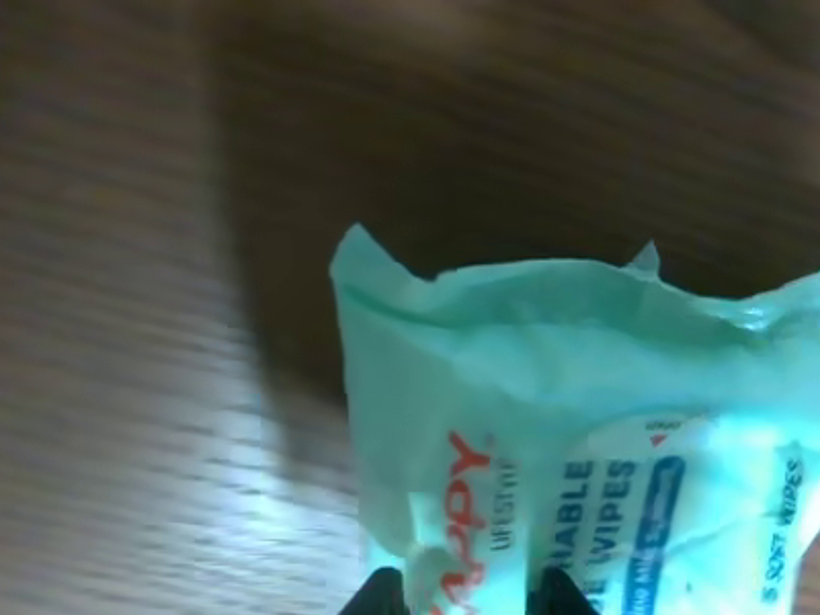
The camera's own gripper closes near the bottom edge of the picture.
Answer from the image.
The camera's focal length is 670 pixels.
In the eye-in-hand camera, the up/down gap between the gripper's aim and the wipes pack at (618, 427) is 0.03 m up.
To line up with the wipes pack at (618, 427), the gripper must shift right.
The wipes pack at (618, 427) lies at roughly 0.09 m from the camera.
